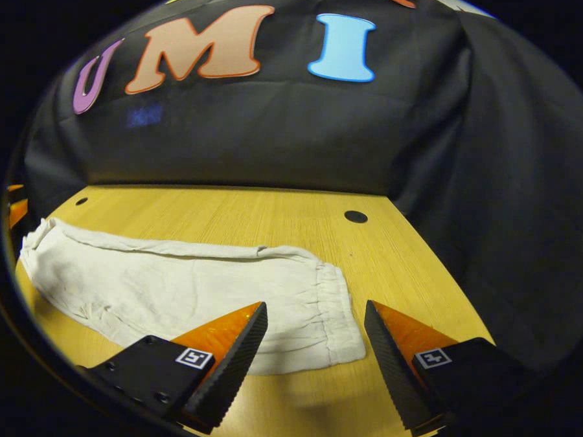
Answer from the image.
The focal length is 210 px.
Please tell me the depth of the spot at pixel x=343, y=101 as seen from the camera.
About 17.0in
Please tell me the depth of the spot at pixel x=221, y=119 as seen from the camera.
About 18.4in
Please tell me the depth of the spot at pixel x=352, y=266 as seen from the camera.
About 13.0in
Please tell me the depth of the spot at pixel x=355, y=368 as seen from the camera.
About 6.5in
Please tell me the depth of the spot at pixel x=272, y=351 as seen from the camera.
About 7.2in
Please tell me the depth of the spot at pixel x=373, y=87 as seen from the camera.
About 16.0in
